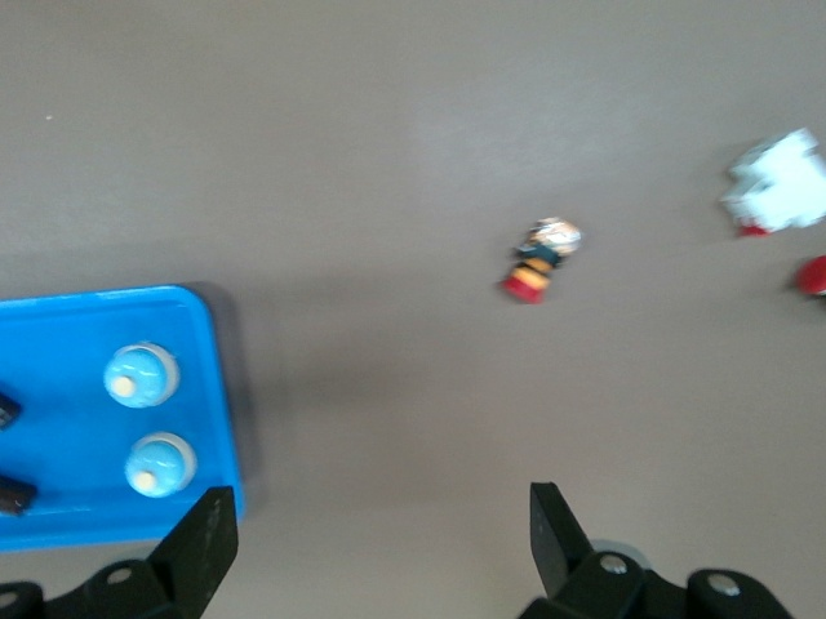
How big is the sideways gap from the hand to the bells seen at 138,374, and which way?
A: right 25.1 centimeters
B: left 25.1 centimeters

B

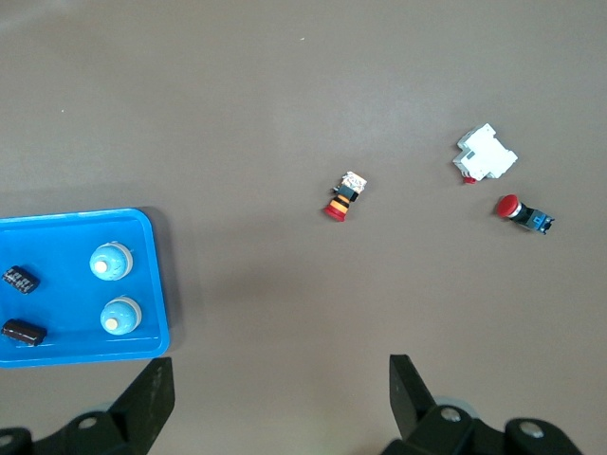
How big is the sideways gap from the hand to the red-and-orange striped push button seen at 342,196, and which way?
A: right 7.4 centimeters
B: left 7.4 centimeters

A

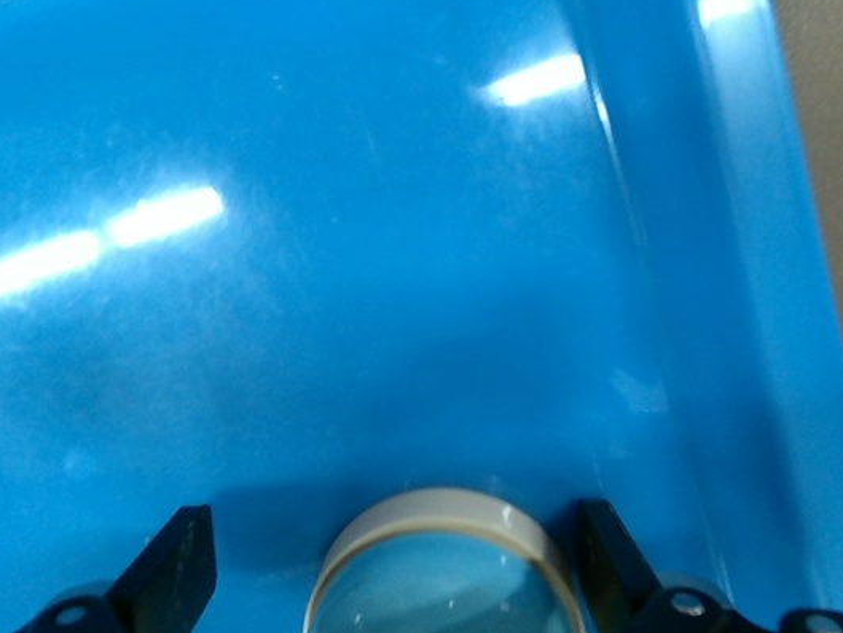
How big is the sideways gap from the hand to the round bell seen at 448,592, and which way, in cm?

Right 1.3 centimeters

